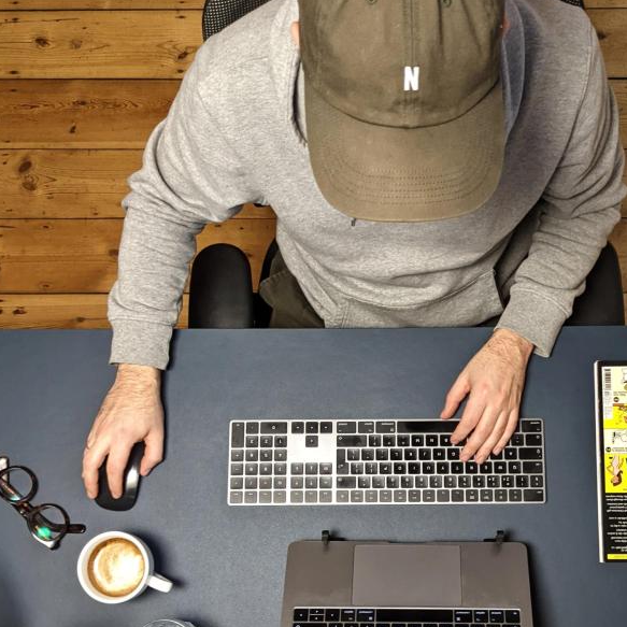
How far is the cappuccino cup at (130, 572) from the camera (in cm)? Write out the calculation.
Edges: (78, 582), (172, 582)
True size ≈ 13.2 cm
Size in pixels = 172 − 78 = 94 px
Focal length ≈ 710 px
Depth = focal length × true size ÷ size in pixels = 710 × 13.2 ÷ 94 = 99.7 cm
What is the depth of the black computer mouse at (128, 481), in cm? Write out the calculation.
Edges: (136, 443), (125, 511)
True size ≈ 10.2 cm
Size in pixels = √((136 − 125)² + (511 − 443)²) = 69 px
Depth = focal length × true size ÷ size in pixels = 710 × 10.2 ÷ 69 = 105.0 cm
